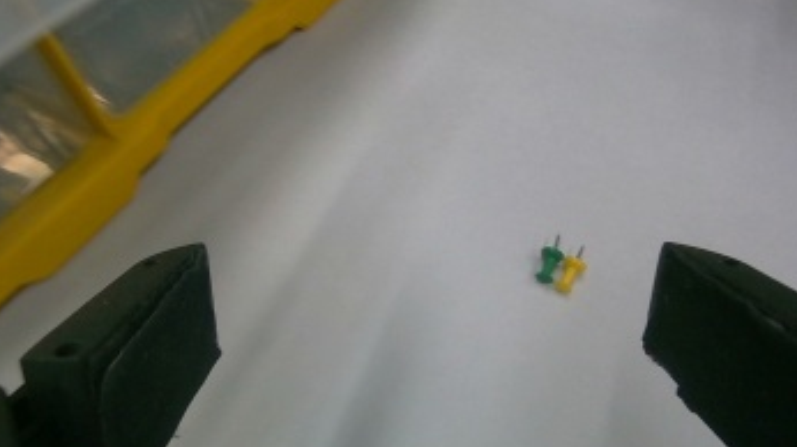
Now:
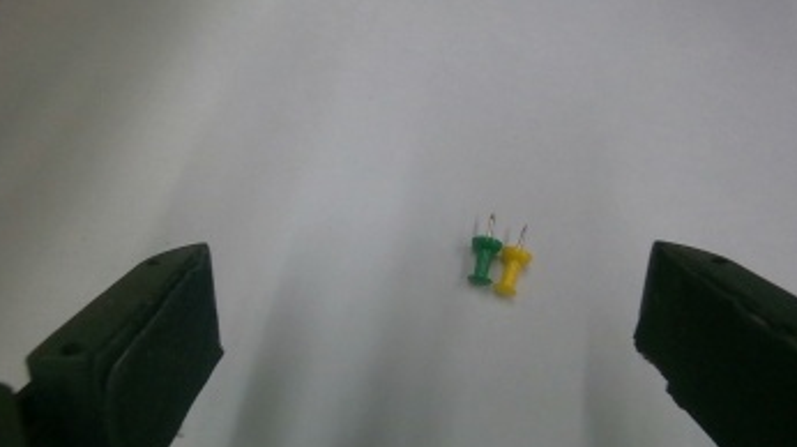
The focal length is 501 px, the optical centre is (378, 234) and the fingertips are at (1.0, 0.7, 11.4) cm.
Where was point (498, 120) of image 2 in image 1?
[571, 172]
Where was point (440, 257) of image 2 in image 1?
[514, 263]
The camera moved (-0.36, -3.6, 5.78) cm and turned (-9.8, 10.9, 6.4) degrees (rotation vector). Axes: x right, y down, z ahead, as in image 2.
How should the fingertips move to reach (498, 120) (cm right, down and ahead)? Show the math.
Match in image 1: (571, 172)
Lens distortion: small
Corrected for the turn = (571, 172) rotated by (9.8, -10.9, -6.4) degrees = (461, 72)
Parallax in y = 72 − 120 = -48 px
Pixels from centre = 72 − 234 = -162 px
Depth = (focal length × move down − pixels from centre × move ahead) ÷ parallax = (501 × (-3.6) − (-162) × 5.78) ÷ (-48) = (-1803.6 − (-936.36)) ÷ (-48) = -867.24 ÷ (-48) = 18.1 cm
Right of the camera = (x − centre x) × depth ÷ focal length = (498 − 378) × 18.1 ÷ 501 = 4.3 cm
Down from the camera = (y − centre y) × depth ÷ focal length = (120 − 234) × 18.1 ÷ 501 = -4.1 cm
Offset = (right, down, depth) − fingertips = (4.3, -4.1, 18.1) − (1.0, 0.7, 11.4) = (3.3, -4.8, 6.7) cm
Between the fingers? no
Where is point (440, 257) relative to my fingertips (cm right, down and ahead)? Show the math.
Match in image 1: (514, 263)
Lens distortion: small
Corrected for the turn = (514, 263) rotated by (9.8, -10.9, -6.4) degrees = (414, 168)
Parallax in y = 168 − 257 = -89 px
Pixels from centre = 168 − 234 = -66 px
Depth = (focal length × move down − pixels from centre × move ahead) ÷ parallax = (501 × (-3.6) − (-66) × 5.78) ÷ (-89) = (-1803.6 − (-381.48)) ÷ (-89) = -1422.12 ÷ (-89) = 16.0 cm
Right of the camera = (x − centre x) × depth ÷ focal length = (440 − 378) × 16.0 ÷ 501 = 2.0 cm
Down from the camera = (y − centre y) × depth ÷ focal length = (257 − 234) × 16.0 ÷ 501 = 0.7 cm
Offset = (right, down, depth) − fingertips = (2.0, 0.7, 16.0) − (1.0, 0.7, 11.4) = (1.0, 0.0, 4.6) cm
Between the fingers? no
